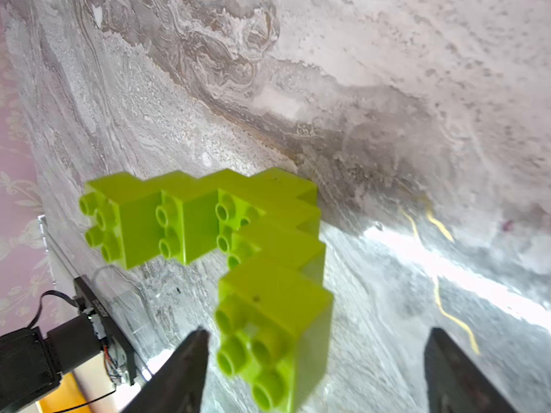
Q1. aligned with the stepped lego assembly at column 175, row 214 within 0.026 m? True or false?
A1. False

